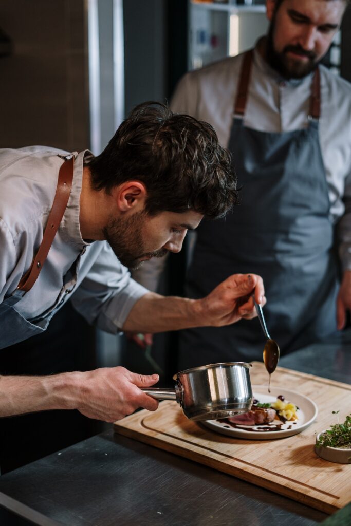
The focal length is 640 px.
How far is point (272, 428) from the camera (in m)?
1.455
